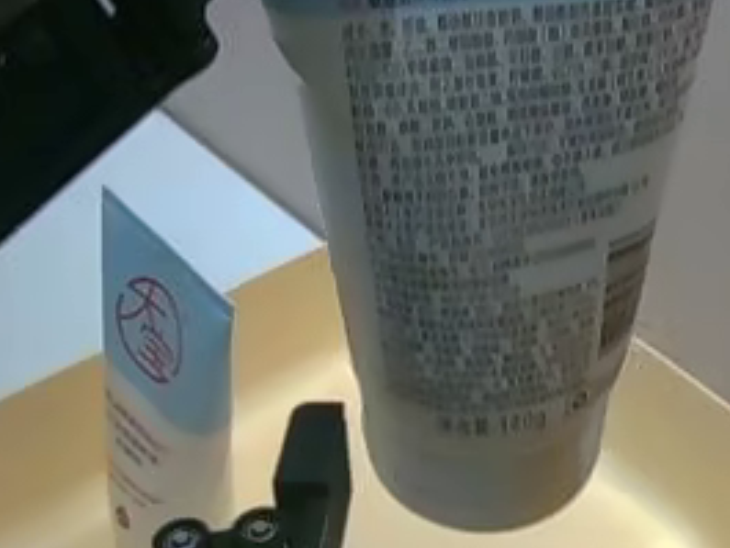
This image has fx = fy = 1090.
### Could you estimate how far the tube located at [488, 117] is from the camera?
1. 130 millimetres
2. 256 millimetres
1.

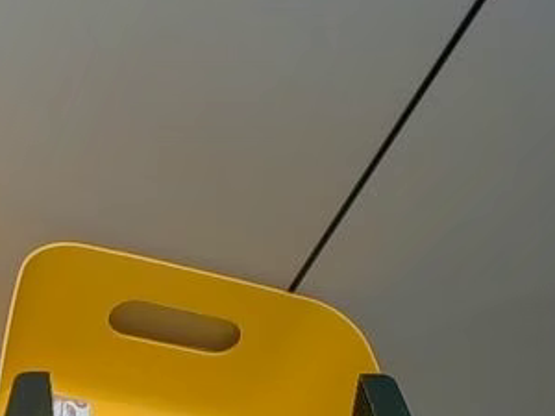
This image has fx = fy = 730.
### Could you estimate how far point [271, 250] is from the camera?
1. 169 millimetres
2. 108 millimetres
3. 408 millimetres
4. 262 millimetres
3.

